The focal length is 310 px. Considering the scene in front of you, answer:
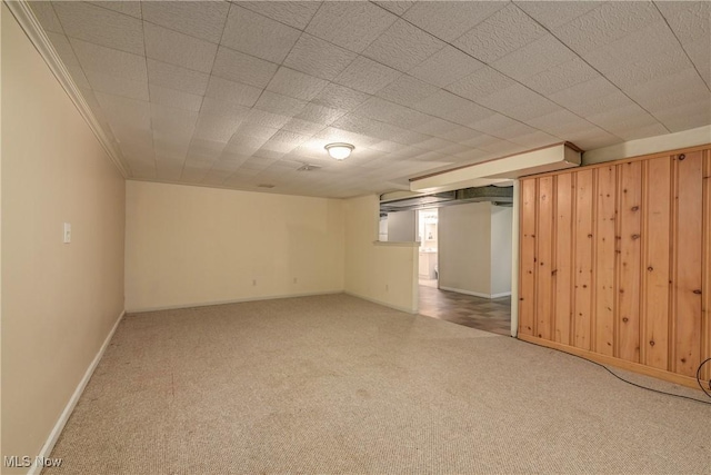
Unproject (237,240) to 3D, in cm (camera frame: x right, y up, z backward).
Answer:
(-235, -7, -621)

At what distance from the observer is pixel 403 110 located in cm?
239

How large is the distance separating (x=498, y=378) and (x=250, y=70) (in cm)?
311

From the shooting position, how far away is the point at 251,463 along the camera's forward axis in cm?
174

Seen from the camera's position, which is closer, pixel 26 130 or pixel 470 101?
pixel 26 130

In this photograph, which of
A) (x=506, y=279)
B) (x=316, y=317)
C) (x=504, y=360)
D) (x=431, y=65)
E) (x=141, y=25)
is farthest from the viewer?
(x=506, y=279)

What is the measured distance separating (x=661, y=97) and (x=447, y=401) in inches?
104

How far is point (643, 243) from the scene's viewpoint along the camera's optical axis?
9.78 feet

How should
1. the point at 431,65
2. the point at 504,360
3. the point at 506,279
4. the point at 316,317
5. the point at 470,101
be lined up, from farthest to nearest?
1. the point at 506,279
2. the point at 316,317
3. the point at 504,360
4. the point at 470,101
5. the point at 431,65

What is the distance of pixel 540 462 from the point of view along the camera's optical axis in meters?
1.75

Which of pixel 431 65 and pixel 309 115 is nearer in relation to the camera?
pixel 431 65

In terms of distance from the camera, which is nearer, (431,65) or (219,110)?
(431,65)

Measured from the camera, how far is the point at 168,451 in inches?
72.1

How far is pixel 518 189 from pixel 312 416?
11.6ft

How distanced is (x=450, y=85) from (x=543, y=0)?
0.72 m

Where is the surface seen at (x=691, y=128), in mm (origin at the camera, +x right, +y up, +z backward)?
(2906, 941, -2709)

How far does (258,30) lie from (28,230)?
151 centimetres

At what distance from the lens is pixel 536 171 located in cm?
364

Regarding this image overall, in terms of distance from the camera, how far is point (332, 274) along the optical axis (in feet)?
24.2

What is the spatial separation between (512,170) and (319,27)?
2885 mm

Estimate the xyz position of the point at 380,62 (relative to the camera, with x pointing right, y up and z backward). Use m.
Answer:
(0.14, 0.98, -1.77)

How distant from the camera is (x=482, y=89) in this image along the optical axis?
2.05 meters

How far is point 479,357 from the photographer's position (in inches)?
132
